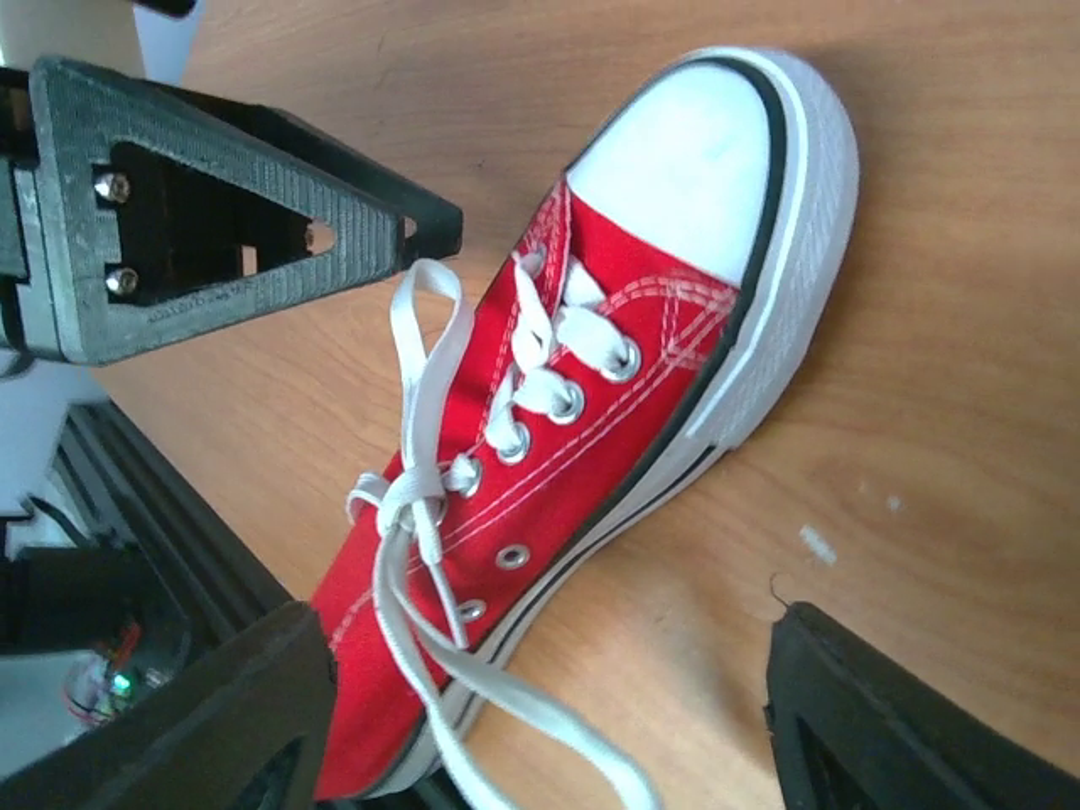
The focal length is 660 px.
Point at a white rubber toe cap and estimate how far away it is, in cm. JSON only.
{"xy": [677, 172], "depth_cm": 14.6}
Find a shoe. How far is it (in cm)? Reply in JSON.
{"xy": [638, 333], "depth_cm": 14.5}
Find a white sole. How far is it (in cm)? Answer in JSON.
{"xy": [815, 215], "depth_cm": 13.9}
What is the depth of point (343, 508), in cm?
28.5
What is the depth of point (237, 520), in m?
0.346
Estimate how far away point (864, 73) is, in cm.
16.9
